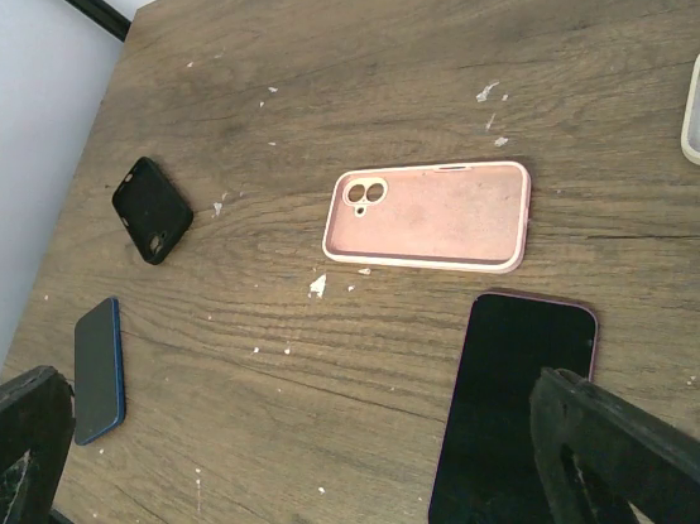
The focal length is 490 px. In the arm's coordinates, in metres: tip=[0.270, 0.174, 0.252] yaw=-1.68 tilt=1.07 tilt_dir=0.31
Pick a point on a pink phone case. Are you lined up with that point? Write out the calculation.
Pink phone case: pixel (440, 215)
Going straight down, the gripper lands at: (561, 455)
Gap right in the image ≈ -0.044 m
Gap up in the image ≈ 0.158 m
Image right, in the arm's axes = (cos(yaw), sin(yaw)) = (cos(-1.68), sin(-1.68)) = (-0.109, -0.994)
Image up, in the arm's axes = (-sin(yaw), cos(yaw)) = (0.994, -0.109)
Move = gap right * image right + gap up * image up = -0.044 * (-0.109, -0.994) + 0.158 * (0.994, -0.109) = (0.162, 0.027) m
Target = tip + move = (0.270, 0.174) + (0.162, 0.027) = (0.432, 0.201) m
Length of the move = sqrt(0.162^2 + 0.027^2) = 0.164 m
Lined up (within 0.02 m)? 0.164 >= 0.02, so no
